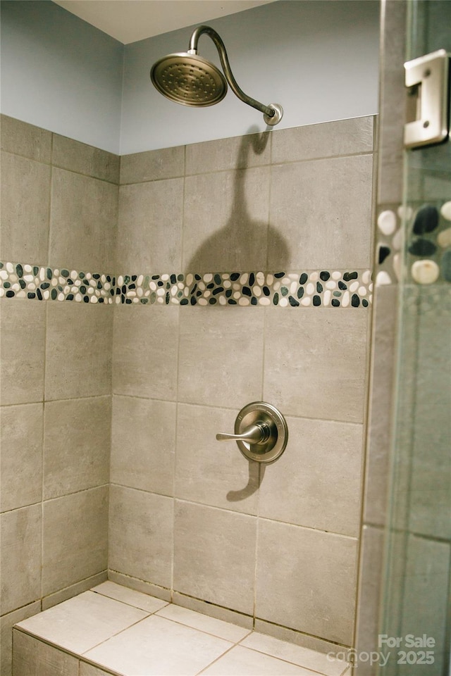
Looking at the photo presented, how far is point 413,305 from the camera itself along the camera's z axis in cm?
56

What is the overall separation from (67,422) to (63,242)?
56 cm

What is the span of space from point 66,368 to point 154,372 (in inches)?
10.8

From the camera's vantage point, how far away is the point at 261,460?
1533mm

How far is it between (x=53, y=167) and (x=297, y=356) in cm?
92

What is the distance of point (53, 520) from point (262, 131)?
1322 millimetres

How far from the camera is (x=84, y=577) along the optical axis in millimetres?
1775

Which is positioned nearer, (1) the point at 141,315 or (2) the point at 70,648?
(2) the point at 70,648

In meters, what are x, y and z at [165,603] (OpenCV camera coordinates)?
(-0.19, 0.84, 1.71)

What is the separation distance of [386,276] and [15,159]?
130 centimetres

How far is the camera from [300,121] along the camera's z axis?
1495 millimetres

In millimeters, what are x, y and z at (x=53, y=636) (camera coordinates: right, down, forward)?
(-473, 825, 1490)

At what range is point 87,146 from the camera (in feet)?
5.69

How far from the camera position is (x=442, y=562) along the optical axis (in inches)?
22.4

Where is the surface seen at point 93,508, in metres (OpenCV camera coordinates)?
(-0.44, 0.57, 1.80)

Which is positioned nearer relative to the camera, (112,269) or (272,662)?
(272,662)

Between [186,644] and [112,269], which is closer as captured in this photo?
[186,644]

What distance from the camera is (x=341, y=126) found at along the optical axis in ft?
4.68

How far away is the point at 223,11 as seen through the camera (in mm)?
1606

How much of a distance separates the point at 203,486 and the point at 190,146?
1.06 meters

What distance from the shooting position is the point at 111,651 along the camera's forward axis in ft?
4.67
